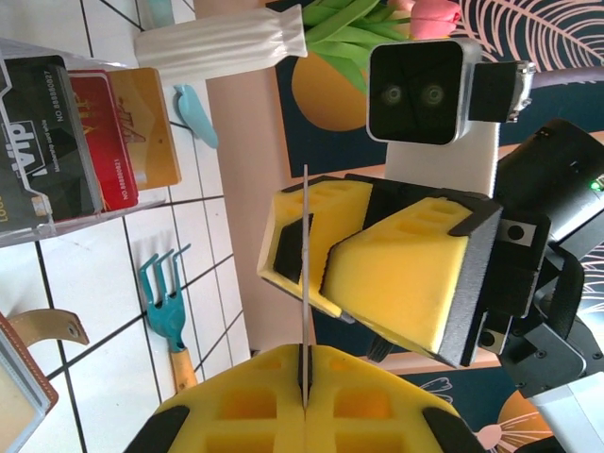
[request] Please state the horizontal and vertical adjustment that aligns the gripper's axis with the black VIP credit card at (44,127). I need it in cm.
[reply] left by 14.6 centimeters; up by 3.1 centimeters
[request] Required end-effector translation to the red card at (91,85), in cm?
[reply] left by 13.5 centimeters; up by 4.9 centimeters; forward by 18.0 centimeters
[request] For this image, determine the depth of the black VIP credit card at (44,127). I need it in cm.
[reply] about 20.8 centimeters
